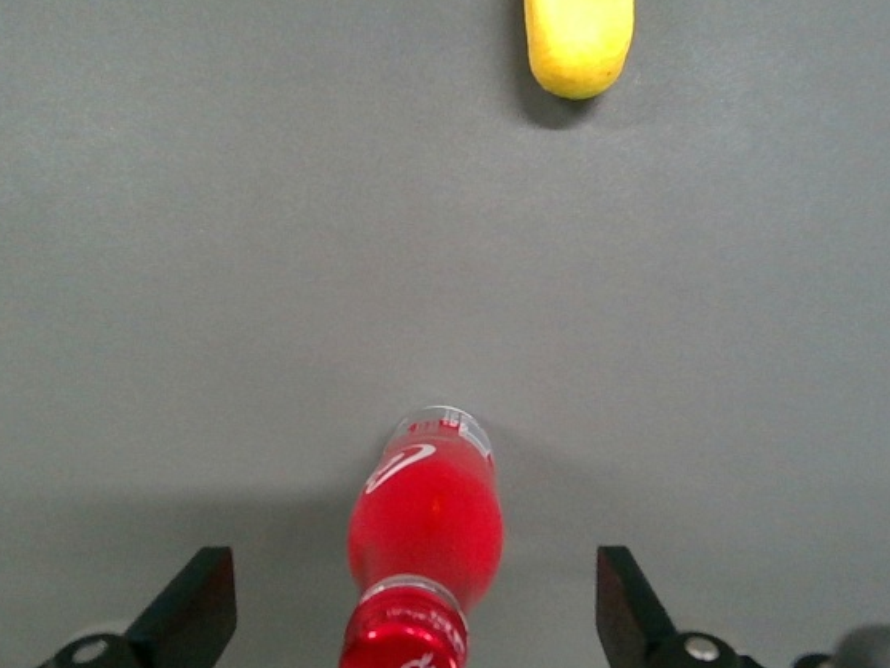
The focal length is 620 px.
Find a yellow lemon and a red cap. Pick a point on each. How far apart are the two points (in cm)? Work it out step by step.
Yellow lemon: at (579, 3), depth: about 25.3 cm
Red cap: at (405, 641), depth: about 12.9 cm
Offset in the image plane: about 21.4 cm
Depth offset = 25.3 - 12.9 = 12.4 cm
Straight-line distance = sqrt(offset in the image plane^2 + depth offset^2) = sqrt(21.4^2 + 12.4^2) = 24.7 cm
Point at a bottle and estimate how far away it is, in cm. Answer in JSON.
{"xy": [427, 523], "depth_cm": 17.8}
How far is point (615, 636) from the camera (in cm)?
12.1
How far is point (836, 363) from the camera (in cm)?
31.4
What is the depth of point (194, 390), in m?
0.315
